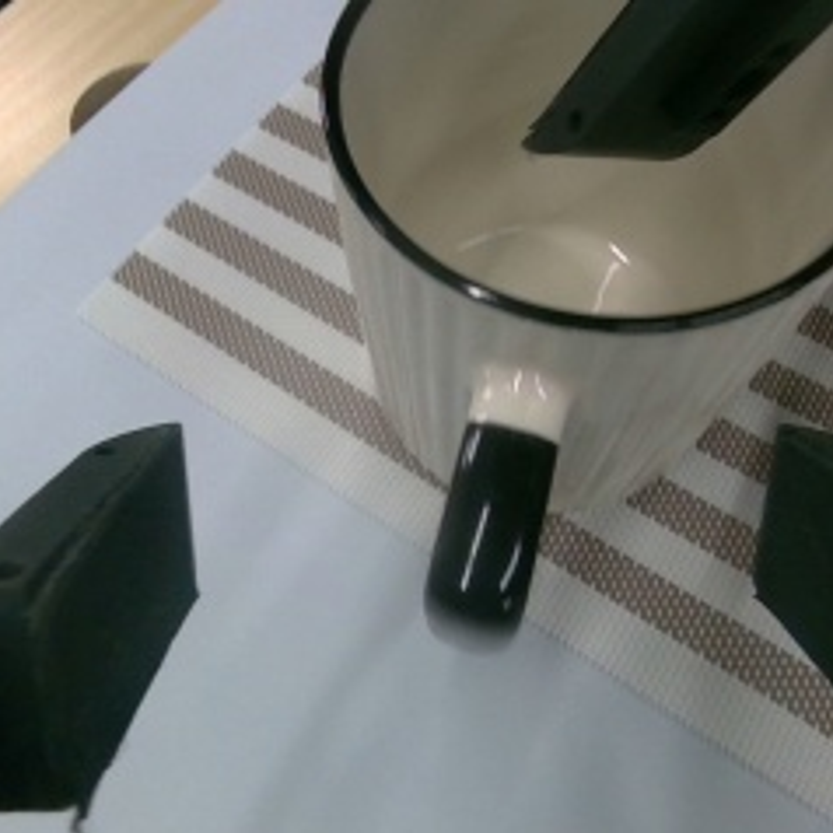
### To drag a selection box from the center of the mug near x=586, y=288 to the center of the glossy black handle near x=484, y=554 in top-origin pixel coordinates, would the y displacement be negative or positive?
Positive.

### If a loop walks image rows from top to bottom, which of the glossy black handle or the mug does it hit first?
The mug.

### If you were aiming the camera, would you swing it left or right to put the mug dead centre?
Right.

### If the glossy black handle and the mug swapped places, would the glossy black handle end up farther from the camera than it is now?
Yes.

